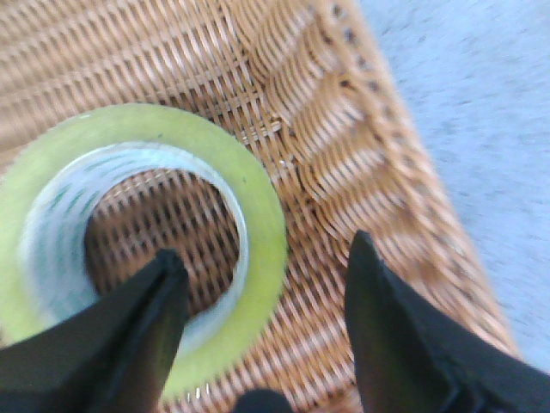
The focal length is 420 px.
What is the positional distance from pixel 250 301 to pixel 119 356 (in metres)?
0.088

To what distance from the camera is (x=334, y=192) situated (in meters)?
0.196

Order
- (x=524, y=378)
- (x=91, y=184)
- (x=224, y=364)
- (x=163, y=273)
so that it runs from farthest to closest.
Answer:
(x=91, y=184), (x=224, y=364), (x=163, y=273), (x=524, y=378)

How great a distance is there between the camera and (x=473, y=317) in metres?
0.163

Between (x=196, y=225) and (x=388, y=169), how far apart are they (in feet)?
0.330

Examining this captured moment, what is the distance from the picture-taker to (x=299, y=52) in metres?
0.183

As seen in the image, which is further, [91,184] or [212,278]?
[212,278]

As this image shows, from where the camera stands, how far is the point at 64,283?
174mm

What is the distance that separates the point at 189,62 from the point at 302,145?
7.6 centimetres

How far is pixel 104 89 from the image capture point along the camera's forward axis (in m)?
0.221

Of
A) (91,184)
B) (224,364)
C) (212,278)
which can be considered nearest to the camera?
(224,364)

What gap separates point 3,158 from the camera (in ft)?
0.715

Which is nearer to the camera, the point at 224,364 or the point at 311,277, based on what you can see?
the point at 224,364

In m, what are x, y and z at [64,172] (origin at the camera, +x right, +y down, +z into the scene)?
(-0.082, -0.006, 0.165)

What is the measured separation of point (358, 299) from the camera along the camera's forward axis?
114mm

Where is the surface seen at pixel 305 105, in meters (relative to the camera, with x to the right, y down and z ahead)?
(0.014, -0.038, 0.193)

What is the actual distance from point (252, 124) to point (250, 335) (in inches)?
4.24

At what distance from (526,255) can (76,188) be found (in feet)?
0.750

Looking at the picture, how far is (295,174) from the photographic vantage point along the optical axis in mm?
214

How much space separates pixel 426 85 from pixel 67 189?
7.51 inches

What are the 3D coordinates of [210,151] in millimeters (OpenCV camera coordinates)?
(-26, -14, 166)

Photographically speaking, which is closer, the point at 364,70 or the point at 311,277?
the point at 364,70

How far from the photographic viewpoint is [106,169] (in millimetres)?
177
